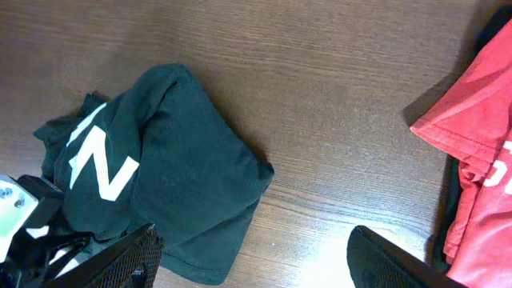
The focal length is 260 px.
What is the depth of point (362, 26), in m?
0.303
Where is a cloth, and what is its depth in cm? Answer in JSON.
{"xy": [150, 162], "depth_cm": 27.0}
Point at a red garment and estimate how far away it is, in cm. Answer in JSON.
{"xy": [465, 125], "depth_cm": 28.4}
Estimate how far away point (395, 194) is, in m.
0.315
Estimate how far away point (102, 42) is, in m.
0.345
